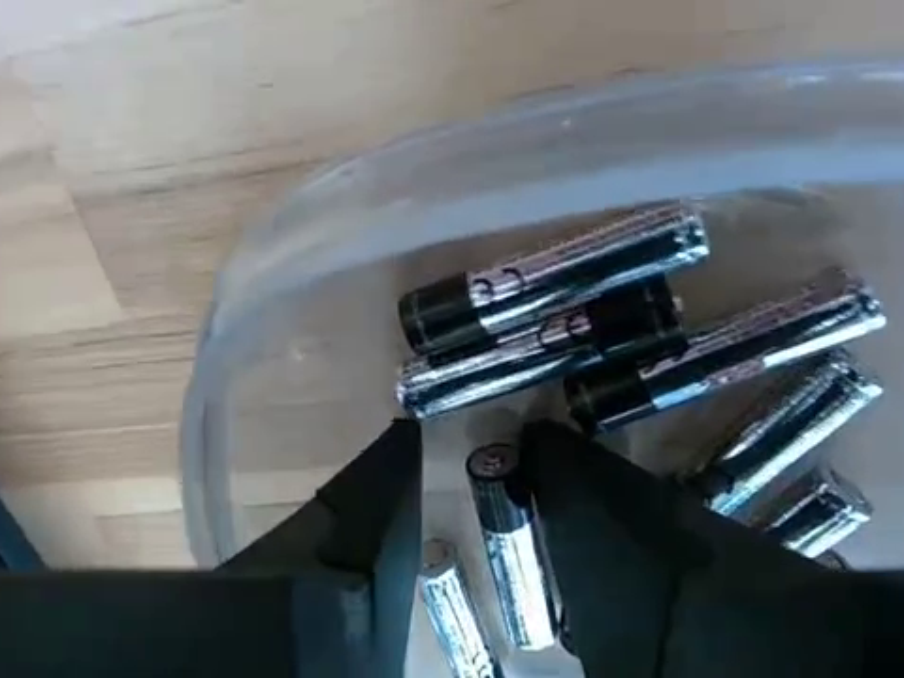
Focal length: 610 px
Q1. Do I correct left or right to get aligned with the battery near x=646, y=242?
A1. right

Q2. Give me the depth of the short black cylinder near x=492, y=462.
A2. 0.101 meters

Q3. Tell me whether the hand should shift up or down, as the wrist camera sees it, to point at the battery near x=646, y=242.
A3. up

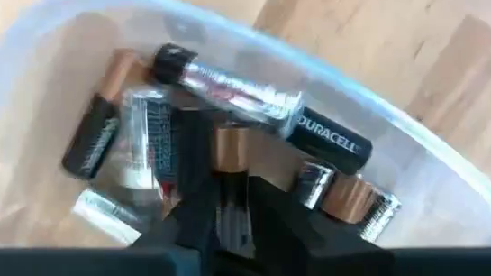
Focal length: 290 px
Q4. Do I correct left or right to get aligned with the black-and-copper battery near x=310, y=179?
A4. right

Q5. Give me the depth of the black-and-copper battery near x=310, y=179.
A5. 0.110 meters

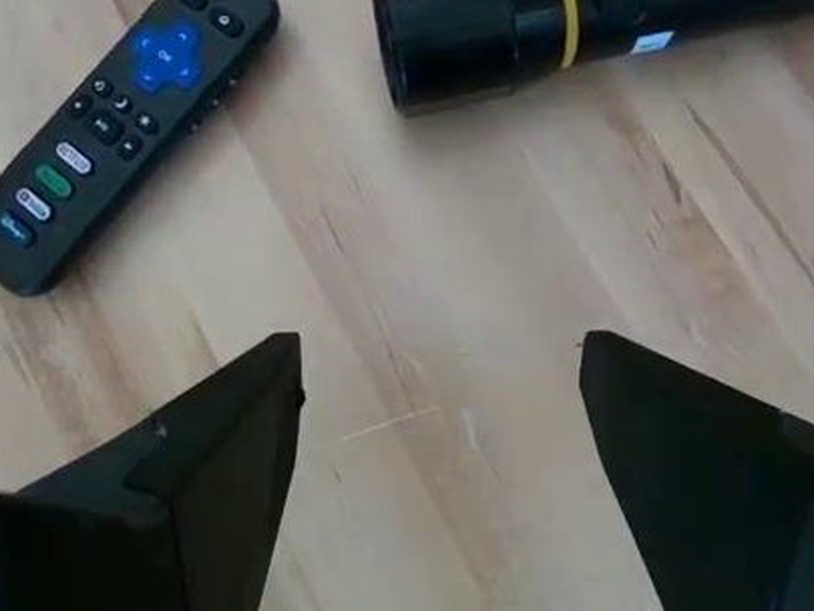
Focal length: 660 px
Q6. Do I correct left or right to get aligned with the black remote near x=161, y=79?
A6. left

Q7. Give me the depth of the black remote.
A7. 0.228 meters

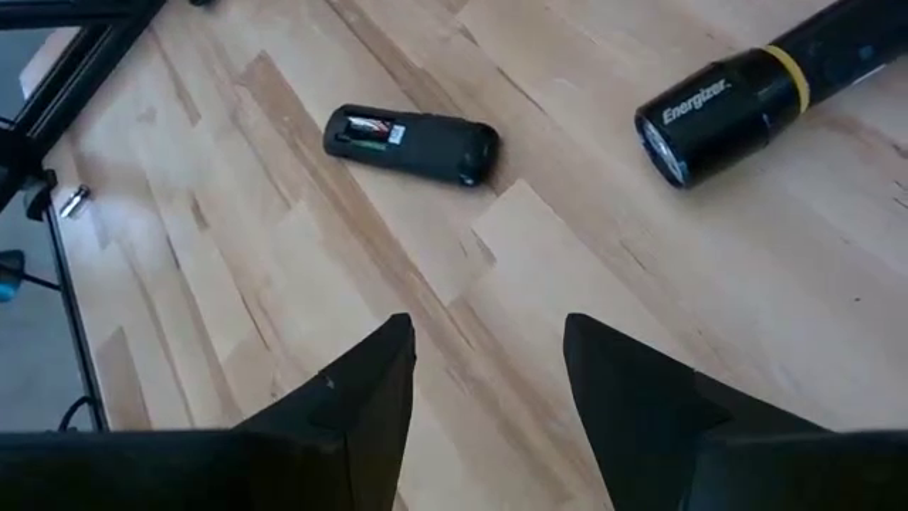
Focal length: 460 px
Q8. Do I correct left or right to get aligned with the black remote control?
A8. left

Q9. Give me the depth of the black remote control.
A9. 0.290 meters

